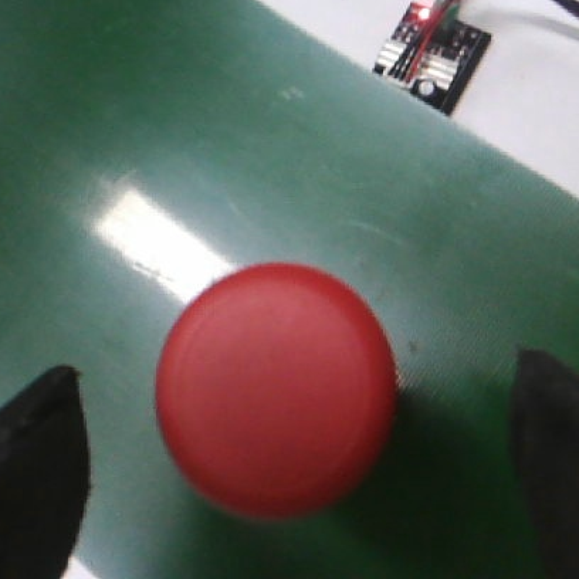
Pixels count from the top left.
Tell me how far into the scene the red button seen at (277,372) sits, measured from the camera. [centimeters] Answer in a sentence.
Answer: The distance from the camera to the red button seen at (277,372) is 11.3 cm.
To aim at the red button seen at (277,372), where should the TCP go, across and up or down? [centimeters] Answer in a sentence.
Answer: The gripper is lined up with the red button seen at (277,372) once it moves 0.5 cm left and 0.8 cm up.
